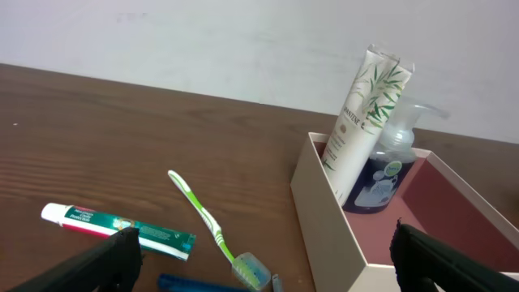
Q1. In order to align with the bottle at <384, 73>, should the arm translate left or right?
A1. It's right for the bottle at <384, 73>.

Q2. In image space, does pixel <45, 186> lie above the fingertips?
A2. Yes.

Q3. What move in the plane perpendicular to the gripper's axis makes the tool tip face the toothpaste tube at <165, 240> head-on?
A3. Go 9.5 cm left and 12.5 cm down.

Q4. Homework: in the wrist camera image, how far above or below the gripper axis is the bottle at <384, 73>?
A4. 2.5 cm up relative to the gripper axis.

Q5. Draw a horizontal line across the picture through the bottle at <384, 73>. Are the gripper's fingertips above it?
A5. No.

